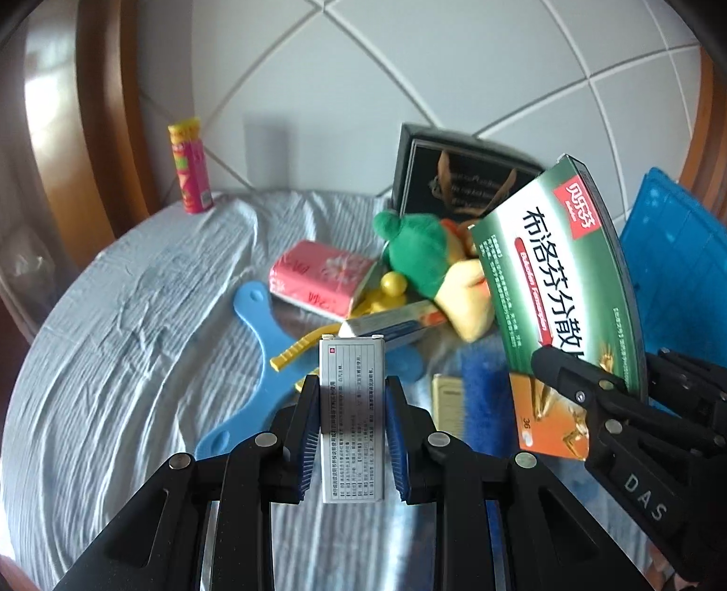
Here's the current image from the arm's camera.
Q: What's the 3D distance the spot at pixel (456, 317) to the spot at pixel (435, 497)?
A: 29.9 centimeters
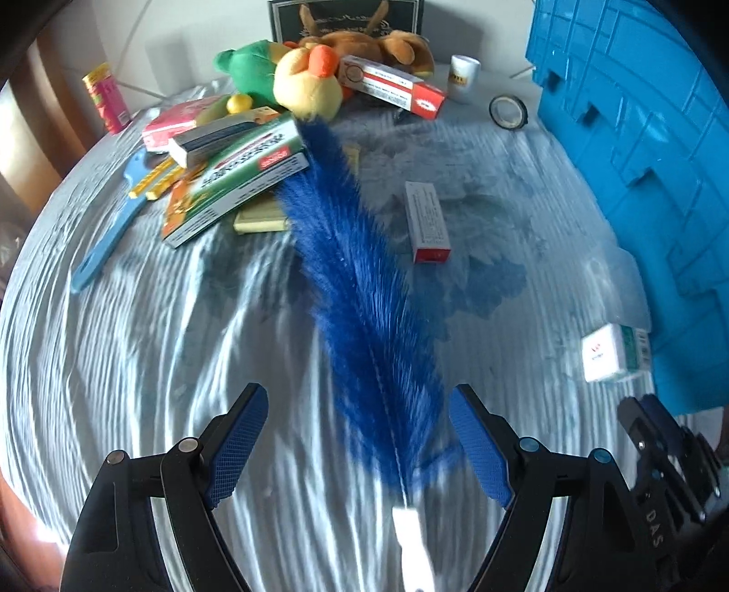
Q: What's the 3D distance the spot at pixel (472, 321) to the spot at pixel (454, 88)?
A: 37.6 centimeters
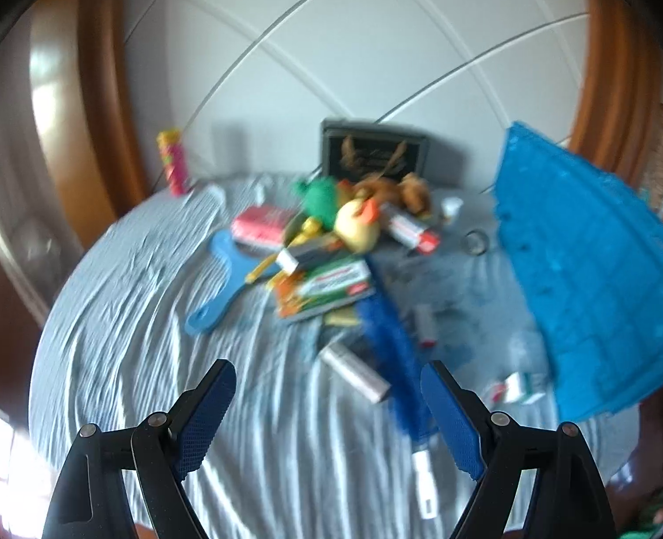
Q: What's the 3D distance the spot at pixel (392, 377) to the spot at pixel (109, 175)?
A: 98.9 centimeters
